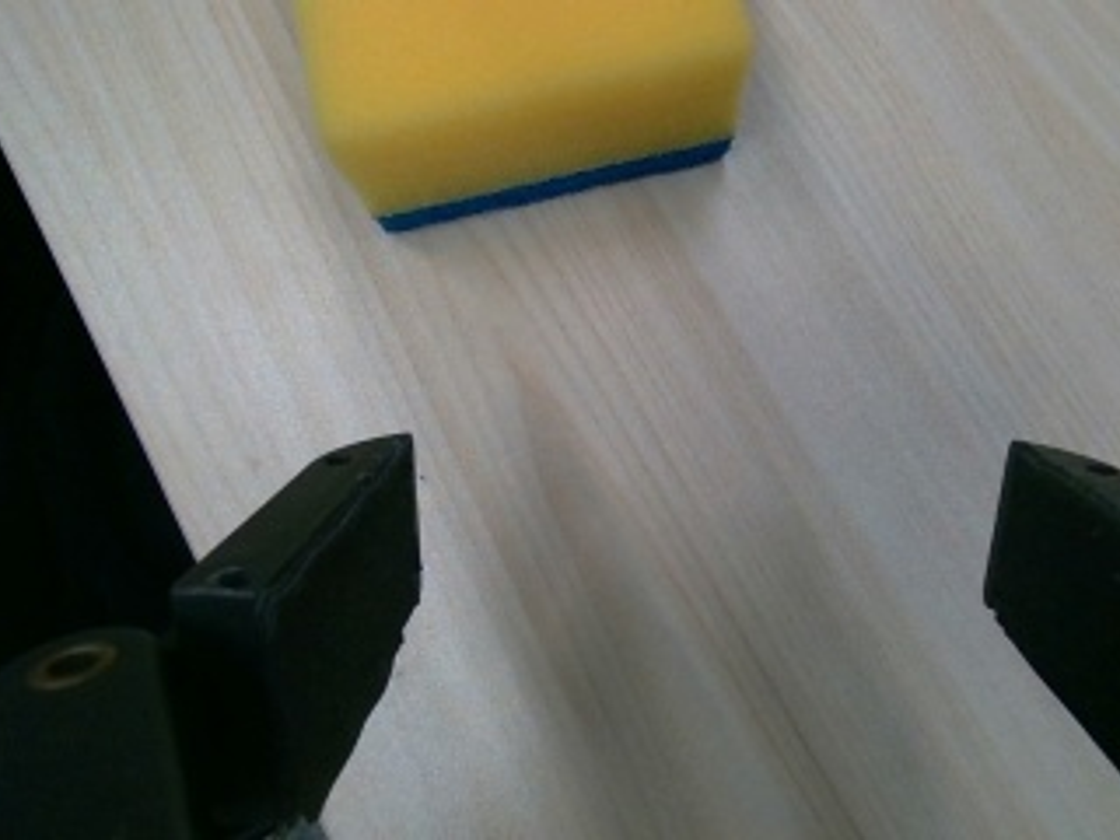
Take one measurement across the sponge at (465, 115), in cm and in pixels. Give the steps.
Physical size ≈ 6.9 cm
Opposite edges: (316, 115), (736, 115)
Size in the image = 736 - 316 = 420 px
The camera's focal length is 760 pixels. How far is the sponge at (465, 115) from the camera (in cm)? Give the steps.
Depth = focal length * physical size / size in the image = 760 * 6.9 / 420 = 12.5 cm
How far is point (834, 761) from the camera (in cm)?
13.4
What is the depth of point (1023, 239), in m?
0.149
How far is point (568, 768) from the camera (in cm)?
13.3
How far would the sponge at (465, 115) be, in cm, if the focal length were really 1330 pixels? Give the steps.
Depth = focal length * physical size / size in the image = 1330 * 6.9 / 420 = 21.9 cm
